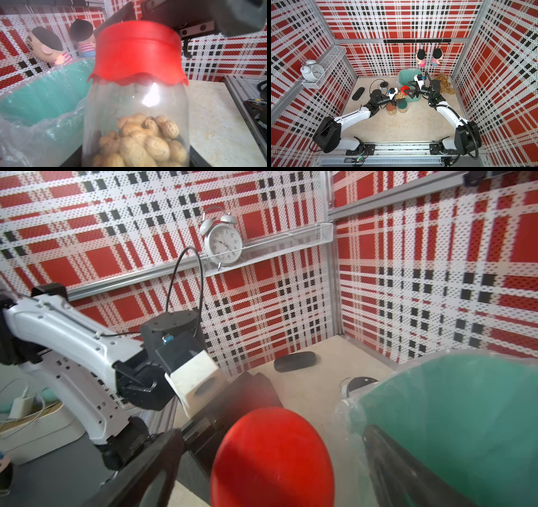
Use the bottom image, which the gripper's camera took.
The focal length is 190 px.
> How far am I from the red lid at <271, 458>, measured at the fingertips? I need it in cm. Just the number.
0.7
